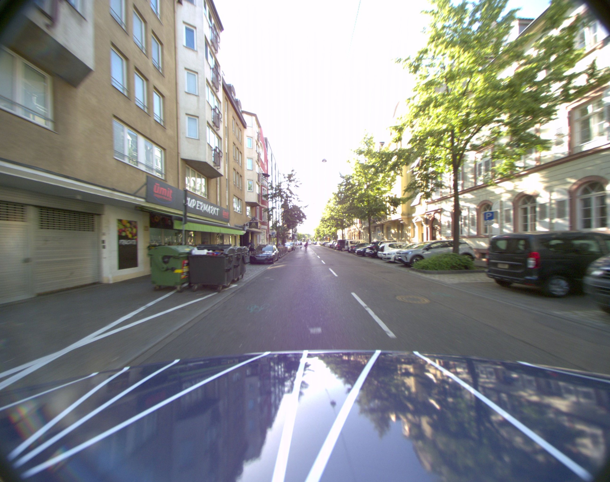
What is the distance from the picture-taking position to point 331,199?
42.5 m

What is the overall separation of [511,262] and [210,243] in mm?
17664

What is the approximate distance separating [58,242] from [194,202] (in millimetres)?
5809

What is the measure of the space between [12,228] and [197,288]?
4793 mm

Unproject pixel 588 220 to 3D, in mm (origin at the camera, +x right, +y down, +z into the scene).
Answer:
(14152, -1138, 10718)

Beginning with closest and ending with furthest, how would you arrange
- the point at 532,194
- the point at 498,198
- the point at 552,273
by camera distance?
the point at 552,273
the point at 532,194
the point at 498,198

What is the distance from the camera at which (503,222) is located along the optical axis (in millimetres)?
13412

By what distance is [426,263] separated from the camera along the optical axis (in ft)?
36.8

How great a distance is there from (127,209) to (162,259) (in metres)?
3.76

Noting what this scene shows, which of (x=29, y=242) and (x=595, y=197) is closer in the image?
(x=29, y=242)

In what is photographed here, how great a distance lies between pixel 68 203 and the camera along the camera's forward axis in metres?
6.84

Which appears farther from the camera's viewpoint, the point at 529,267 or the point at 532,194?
the point at 532,194

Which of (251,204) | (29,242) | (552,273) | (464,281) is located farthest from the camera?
(251,204)

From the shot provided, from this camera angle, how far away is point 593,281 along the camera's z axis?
425 cm

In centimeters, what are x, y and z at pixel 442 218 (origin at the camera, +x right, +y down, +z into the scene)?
(1230, -220, 1930)

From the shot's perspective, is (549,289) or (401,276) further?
(401,276)

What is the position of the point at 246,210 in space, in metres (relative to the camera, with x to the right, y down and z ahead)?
(-7.40, -4.12, 26.42)

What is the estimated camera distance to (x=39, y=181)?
5.00 m

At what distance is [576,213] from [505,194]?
3680 mm

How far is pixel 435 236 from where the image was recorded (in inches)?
841

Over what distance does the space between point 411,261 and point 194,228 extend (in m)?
11.6

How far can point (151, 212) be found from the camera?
30.3 feet

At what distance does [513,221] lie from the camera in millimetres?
12688
